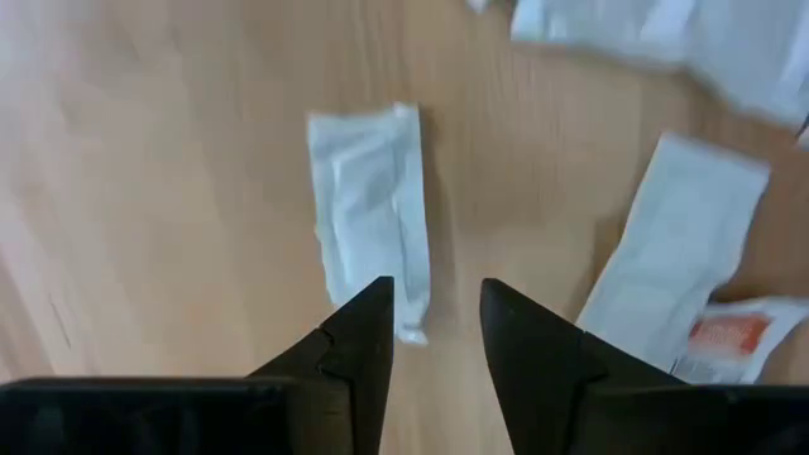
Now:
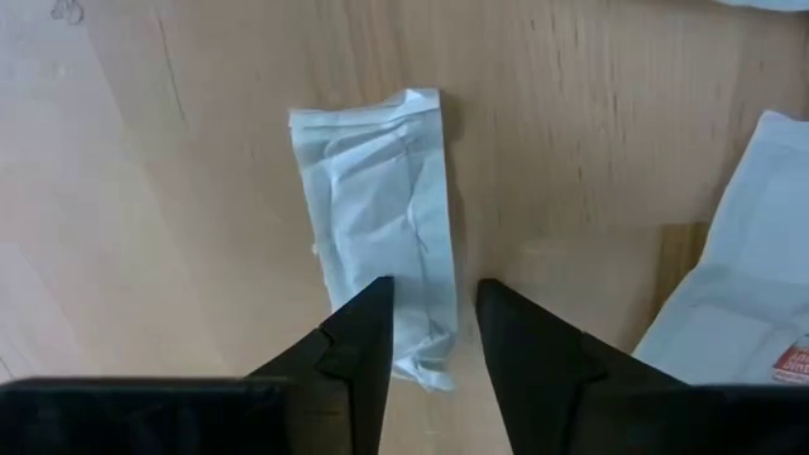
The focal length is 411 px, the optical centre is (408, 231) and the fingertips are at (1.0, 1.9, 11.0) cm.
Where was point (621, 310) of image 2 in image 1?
[566, 286]
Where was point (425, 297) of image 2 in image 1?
[404, 270]
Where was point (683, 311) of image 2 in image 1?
[612, 287]
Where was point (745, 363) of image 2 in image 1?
[661, 330]
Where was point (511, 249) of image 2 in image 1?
[480, 234]
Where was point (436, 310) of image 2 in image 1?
[413, 280]
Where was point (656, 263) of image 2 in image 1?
[592, 249]
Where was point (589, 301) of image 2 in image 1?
[542, 278]
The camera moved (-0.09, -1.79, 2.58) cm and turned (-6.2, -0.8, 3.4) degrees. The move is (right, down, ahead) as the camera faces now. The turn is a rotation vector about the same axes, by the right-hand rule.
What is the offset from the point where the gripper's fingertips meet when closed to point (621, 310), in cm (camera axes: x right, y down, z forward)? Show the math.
Match in image 1: (566, 286)
Lens distortion: small
With the camera's turn undone = (566, 286) rotated by (6.2, 0.8, -3.4) degrees = (573, 232)
Parallax in y = 232 - 310 = -78 px
Pixels from centre = 232 - 231 = 1 px
Depth = (focal length * move down - pixels from centre * move ahead) / parallax = (411 * (-1.79) - 1 * 2.58) / (-78) = (-735.69 - 2.58) / (-78) = -738.27 / (-78) = 9.5 cm
Right of the camera = (x - centre x) * depth / focal length = (621 - 408) * 9.5 / 411 = 4.9 cm
Down from the camera = (y - centre y) * depth / focal length = (310 - 231) * 9.5 / 411 = 1.8 cm
From the fingertips = (right, down, depth) - fingertips = (4.9, 1.8, 9.5) - (1.0, 1.9, 11.0) = (3.9, -0.1, -1.5) cm
If I closed now, would that point be between the fingertips? maybe
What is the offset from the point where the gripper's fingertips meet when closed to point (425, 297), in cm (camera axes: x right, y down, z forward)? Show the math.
Match in image 1: (404, 270)
Lens distortion: small
With the camera's turn undone = (404, 270) rotated by (6.2, 0.8, -3.4) degrees = (411, 225)
Parallax in y = 225 - 297 = -72 px
Pixels from centre = 225 - 231 = -6 px
Depth = (focal length * move down - pixels from centre * move ahead) / parallax = (411 * (-1.79) - (-6) * 2.58) / (-72) = (-735.69 - (-15.48)) / (-72) = -720.21 / (-72) = 10.0 cm
Right of the camera = (x - centre x) * depth / focal length = (425 - 408) * 10.0 / 411 = 0.4 cm
Down from the camera = (y - centre y) * depth / focal length = (297 - 231) * 10.0 / 411 = 1.6 cm
From the fingertips = (right, down, depth) - fingertips = (0.4, 1.6, 10.0) - (1.0, 1.9, 11.0) = (-0.6, -0.3, -1.0) cm
If I closed now, would that point be between the fingertips? yes
